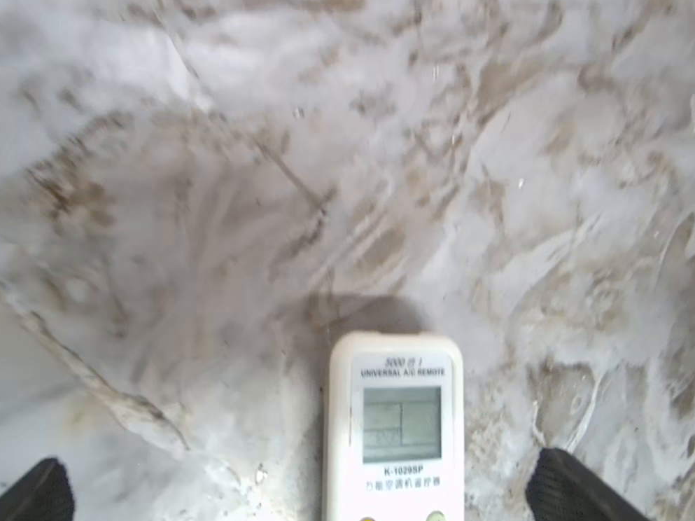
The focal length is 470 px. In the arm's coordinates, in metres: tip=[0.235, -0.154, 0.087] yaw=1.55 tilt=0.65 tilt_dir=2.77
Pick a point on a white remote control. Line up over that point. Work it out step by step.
White remote control: pixel (395, 377)
Going straight down, the gripper lands at: (238, 397)
Error right in the image ≈ 0.051 m
Error up in the image ≈ 0.008 m
Image right, in the arm's axes = (cos(yaw), sin(yaw)) = (cos(1.55), sin(1.55)) = (0.021, 1.000)
Image up, in the arm's axes = (-sin(yaw), cos(yaw)) = (-1.000, 0.021)
Move = error right · image right + error up · image up = 0.051 · (0.021, 1.000) + 0.008 · (-1.000, 0.021) = (-0.007, 0.051) m
Target = tip + move = (0.235, -0.154) + (-0.007, 0.051) = (0.228, -0.103) m
Length of the move = √((-0.007)² + 0.051²) = 0.051 m
Lined up already (within 0.02 m)? 0.051 ≥ 0.02, so no
